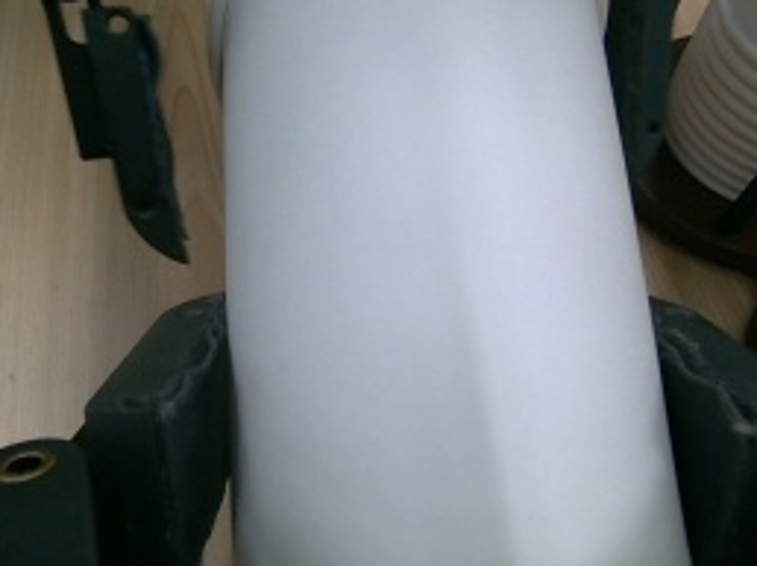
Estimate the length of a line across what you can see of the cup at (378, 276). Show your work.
Physical size: about 5.4 cm
Endpoints: (226, 284), (642, 264)
Size in the image = sqrt((642 - 226)^2 + (284 - 264)^2) = 416 px
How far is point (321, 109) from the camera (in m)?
0.08
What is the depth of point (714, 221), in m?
0.21
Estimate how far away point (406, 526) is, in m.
0.06
